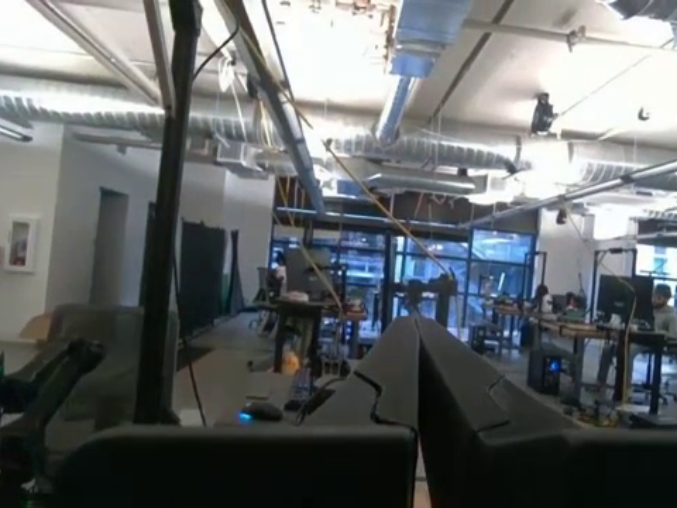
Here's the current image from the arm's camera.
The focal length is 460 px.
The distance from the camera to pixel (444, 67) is 3.90 m.
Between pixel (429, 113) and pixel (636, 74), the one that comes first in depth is pixel (636, 74).
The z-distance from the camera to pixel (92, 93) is 4.95 m.
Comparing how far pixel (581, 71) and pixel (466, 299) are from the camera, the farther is pixel (466, 299).
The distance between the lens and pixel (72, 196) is 5.87 m.
